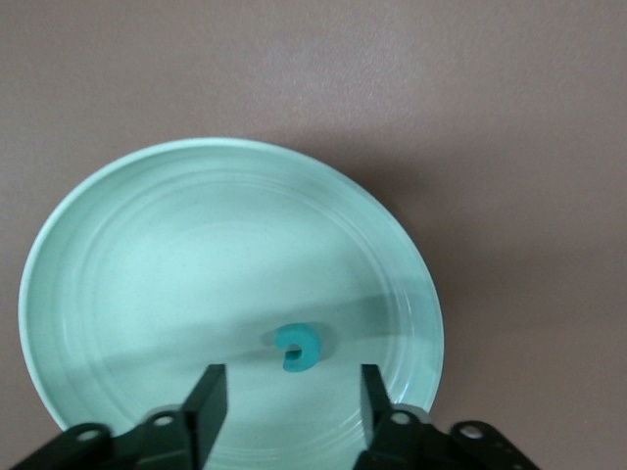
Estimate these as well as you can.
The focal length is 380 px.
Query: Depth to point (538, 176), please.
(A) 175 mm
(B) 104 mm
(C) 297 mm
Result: A
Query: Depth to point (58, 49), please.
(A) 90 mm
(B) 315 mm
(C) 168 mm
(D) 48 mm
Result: C
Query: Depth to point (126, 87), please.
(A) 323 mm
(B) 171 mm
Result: B
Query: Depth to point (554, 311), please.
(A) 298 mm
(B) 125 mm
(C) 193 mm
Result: C
